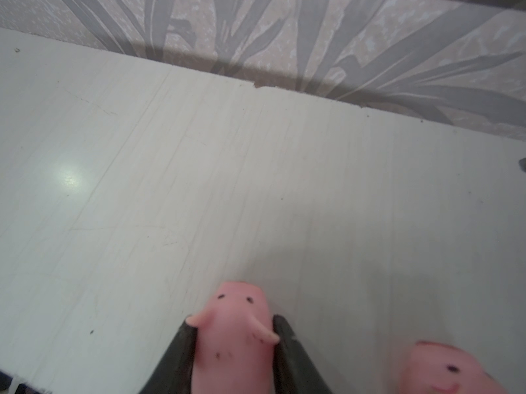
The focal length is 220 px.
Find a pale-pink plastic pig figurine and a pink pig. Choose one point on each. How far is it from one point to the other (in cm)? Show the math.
Pale-pink plastic pig figurine: at (442, 370), depth ≈ 7.8 cm
Pink pig: at (236, 338), depth ≈ 7.5 cm
Offset in the image plane ≈ 7.3 cm
Depth offset = 7.8 - 7.5 = 0.3 cm
Straight-line distance = √(offset in the image plane² + depth offset²) = √(7.3² + 0.3²) = 7.3 cm
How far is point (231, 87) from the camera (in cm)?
16.8
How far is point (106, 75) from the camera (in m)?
0.178
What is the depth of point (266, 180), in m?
0.134
